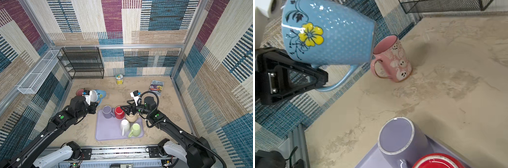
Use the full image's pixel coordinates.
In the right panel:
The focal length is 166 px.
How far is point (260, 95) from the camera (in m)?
0.221
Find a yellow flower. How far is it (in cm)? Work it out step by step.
Position in the image: (311, 35)
Endpoints: (306, 45), (317, 26)
Apparent size = √((317 − 306)² + (45 − 26)²) = 22 px
Actual size ≈ 2.5 cm
Depth = focal length × actual size ÷ apparent size = 166 × 2.5 ÷ 22 = 18.9 cm
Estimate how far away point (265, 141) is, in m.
0.698
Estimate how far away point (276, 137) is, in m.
0.714
